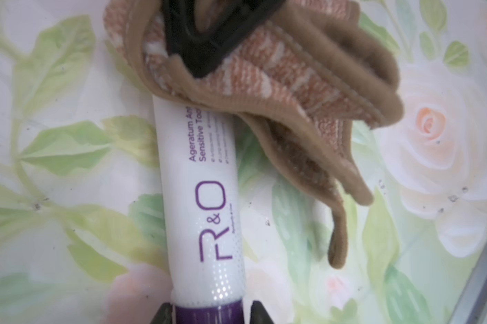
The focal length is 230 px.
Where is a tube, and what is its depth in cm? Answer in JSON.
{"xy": [194, 131], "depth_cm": 9.7}
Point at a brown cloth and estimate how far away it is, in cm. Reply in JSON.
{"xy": [308, 76], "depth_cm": 7.7}
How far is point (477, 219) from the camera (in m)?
0.16
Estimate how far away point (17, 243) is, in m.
0.09
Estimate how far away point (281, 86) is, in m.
0.08
